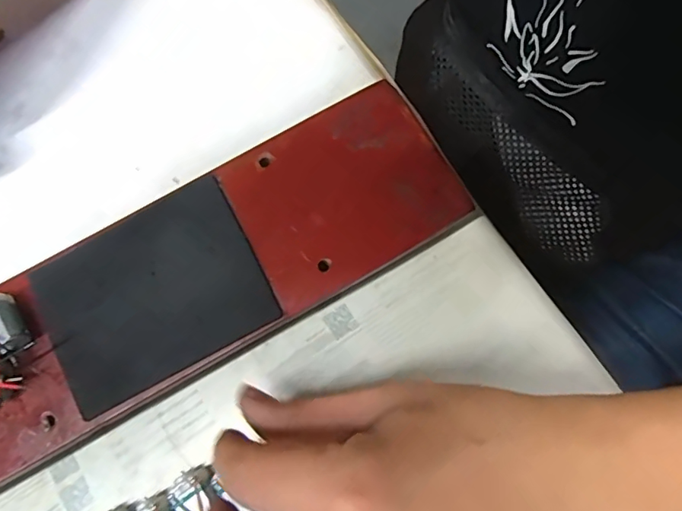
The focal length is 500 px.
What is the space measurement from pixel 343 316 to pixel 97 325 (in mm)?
116

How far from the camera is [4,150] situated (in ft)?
0.94

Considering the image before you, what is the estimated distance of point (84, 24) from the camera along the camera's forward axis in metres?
0.30

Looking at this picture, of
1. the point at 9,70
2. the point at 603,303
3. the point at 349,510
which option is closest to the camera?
the point at 349,510

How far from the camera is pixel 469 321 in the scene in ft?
0.82

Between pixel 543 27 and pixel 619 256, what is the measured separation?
0.16m

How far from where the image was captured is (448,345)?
0.25m

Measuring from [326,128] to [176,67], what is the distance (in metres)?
0.15

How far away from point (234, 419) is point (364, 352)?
2.77 inches

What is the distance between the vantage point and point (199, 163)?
36.2 cm

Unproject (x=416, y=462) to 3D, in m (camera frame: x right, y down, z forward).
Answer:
(0.022, 0.060, 0.146)

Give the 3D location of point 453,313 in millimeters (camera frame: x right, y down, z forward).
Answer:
(56, 29, 252)

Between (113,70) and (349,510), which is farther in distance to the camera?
(113,70)

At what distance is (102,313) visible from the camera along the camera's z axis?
0.23 meters

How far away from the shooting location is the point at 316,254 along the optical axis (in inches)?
9.25

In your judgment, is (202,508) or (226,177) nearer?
(202,508)

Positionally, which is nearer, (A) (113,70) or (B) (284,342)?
(B) (284,342)

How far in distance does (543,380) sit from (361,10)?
4.096 ft

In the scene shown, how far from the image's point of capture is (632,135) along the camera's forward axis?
354 millimetres

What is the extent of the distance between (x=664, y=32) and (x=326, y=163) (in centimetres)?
27.2

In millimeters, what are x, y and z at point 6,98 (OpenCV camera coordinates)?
(-194, -91, 294)

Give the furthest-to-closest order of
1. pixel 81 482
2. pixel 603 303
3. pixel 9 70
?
1. pixel 603 303
2. pixel 9 70
3. pixel 81 482

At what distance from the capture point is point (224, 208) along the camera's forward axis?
0.24 metres
